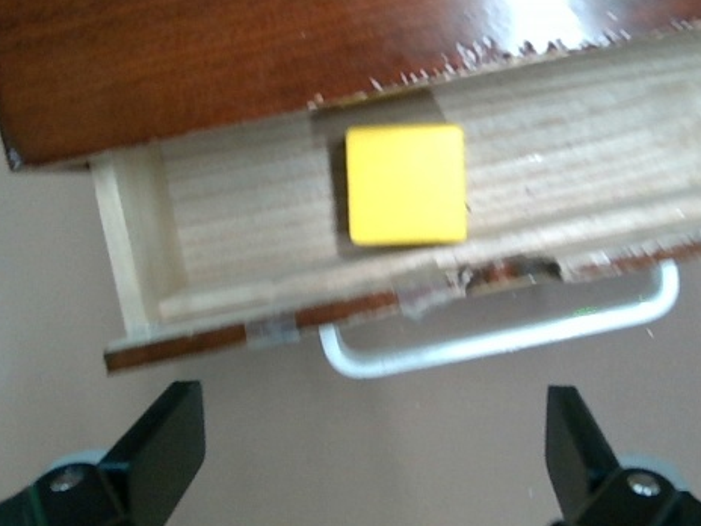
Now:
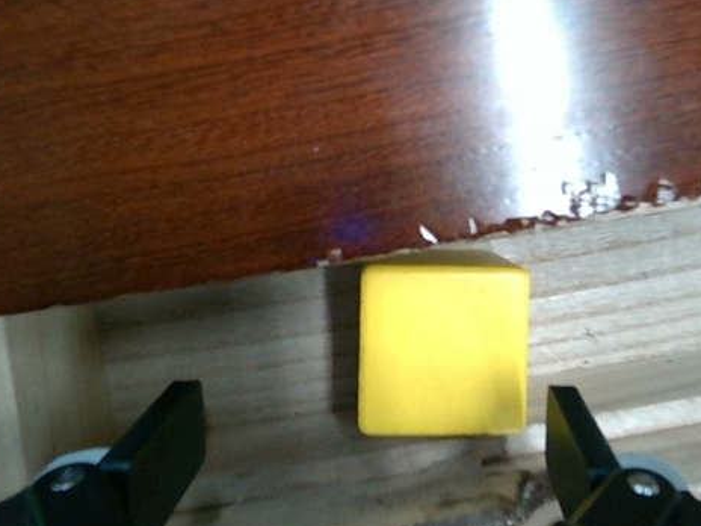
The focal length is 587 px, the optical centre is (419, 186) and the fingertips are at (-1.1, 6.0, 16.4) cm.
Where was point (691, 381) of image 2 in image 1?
[594, 209]
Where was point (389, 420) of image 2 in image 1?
[370, 232]
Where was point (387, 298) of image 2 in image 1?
[364, 149]
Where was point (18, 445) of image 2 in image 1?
[130, 257]
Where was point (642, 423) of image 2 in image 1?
[555, 236]
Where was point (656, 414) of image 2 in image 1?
[565, 229]
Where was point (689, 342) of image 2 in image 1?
[607, 196]
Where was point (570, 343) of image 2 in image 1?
[513, 199]
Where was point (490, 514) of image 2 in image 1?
[437, 283]
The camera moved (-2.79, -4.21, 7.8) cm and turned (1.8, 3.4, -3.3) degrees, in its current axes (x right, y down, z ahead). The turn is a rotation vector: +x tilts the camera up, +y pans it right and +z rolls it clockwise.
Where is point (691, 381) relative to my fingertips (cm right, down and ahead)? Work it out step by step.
In image 1: (594, 209)
Lens distortion: small
With the camera's turn undone = (594, 209) rotated by (-1.8, -3.4, 3.3) degrees = (555, 236)
Parallax in y = 236 - 381 = -145 px
Pixels from centre = 236 - 186 = 50 px
Depth = (focal length · move down - pixels from centre · move ahead) / parallax = (587 · (-4.21) - 50 · 7.8) / (-145) = (-2471.27 - 390) / (-145) = -2861.27 / (-145) = 19.7 cm
Right of the camera = (x - centre x) · depth / focal length = (691 - 419) · 19.7 / 587 = 9.1 cm
Down from the camera = (y - centre y) · depth / focal length = (381 - 186) · 19.7 / 587 = 6.5 cm
Offset = (right, down, depth) - fingertips = (9.1, 6.5, 19.7) - (-1.1, 6.0, 16.4) = (10.2, 0.5, 3.3) cm
Would closing now pinch that exact spot? no
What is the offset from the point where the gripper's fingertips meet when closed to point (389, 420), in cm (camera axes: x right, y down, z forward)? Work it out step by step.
In image 1: (370, 232)
Lens distortion: small
With the camera's turn undone = (370, 232) rotated by (-1.8, -3.4, 3.3) degrees = (331, 247)
Parallax in y = 247 - 420 = -173 px
Pixels from centre = 247 - 186 = 61 px
Depth = (focal length · move down - pixels from centre · move ahead) / parallax = (587 · (-4.21) - 61 · 7.8) / (-173) = (-2471.27 - 475.8) / (-173) = -2947.07 / (-173) = 17.0 cm
Right of the camera = (x - centre x) · depth / focal length = (389 - 419) · 17.0 / 587 = -0.9 cm
Down from the camera = (y - centre y) · depth / focal length = (420 - 186) · 17.0 / 587 = 6.8 cm
Offset = (right, down, depth) - fingertips = (-0.9, 6.8, 17.0) - (-1.1, 6.0, 16.4) = (0.2, 0.8, 0.6) cm
Would closing now pinch that exact spot? maybe
